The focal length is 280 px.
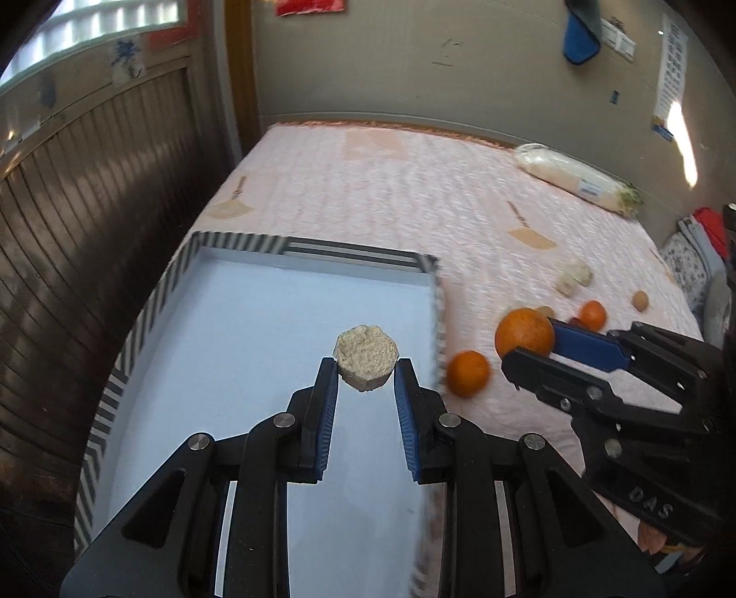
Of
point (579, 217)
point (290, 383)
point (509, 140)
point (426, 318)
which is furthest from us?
point (509, 140)

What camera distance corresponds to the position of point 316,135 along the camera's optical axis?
46.3 cm

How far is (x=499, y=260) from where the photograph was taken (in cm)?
28.1

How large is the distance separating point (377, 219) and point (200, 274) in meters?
0.196

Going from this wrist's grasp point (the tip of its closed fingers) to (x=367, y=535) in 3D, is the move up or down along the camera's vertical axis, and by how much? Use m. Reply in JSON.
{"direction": "down", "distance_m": 0.108}

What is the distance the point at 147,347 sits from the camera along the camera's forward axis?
17.9cm

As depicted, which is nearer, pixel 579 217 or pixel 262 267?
pixel 262 267

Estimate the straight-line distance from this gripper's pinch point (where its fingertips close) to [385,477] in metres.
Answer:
0.080

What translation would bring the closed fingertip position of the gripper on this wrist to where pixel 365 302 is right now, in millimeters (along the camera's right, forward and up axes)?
(2, 102, 33)

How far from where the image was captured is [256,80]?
1.719 ft

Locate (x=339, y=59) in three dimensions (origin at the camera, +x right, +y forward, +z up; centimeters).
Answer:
(-5.9, 49.7, 58.2)

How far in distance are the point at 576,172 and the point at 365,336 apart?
533 millimetres

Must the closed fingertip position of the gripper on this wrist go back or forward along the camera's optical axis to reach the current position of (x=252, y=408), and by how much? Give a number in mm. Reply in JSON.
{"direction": "forward", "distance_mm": 43}

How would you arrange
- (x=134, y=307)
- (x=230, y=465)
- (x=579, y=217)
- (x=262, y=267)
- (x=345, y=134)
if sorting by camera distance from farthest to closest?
(x=345, y=134) > (x=579, y=217) > (x=134, y=307) > (x=262, y=267) > (x=230, y=465)

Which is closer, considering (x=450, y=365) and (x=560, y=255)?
(x=450, y=365)

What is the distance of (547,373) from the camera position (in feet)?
0.329

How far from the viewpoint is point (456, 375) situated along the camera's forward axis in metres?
0.180

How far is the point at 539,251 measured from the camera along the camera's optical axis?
29.8 cm

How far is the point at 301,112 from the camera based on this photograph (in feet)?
2.006

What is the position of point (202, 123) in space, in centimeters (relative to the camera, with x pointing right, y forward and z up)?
(-33.6, 43.4, 37.0)

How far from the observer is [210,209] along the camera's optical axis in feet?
1.026

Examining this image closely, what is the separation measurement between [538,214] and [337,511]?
1.437 ft

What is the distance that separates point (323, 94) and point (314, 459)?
0.763 meters

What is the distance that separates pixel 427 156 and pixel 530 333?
0.405m

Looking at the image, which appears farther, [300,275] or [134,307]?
[134,307]

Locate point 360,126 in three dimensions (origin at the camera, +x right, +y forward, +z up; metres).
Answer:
(-0.006, 0.502, 0.356)
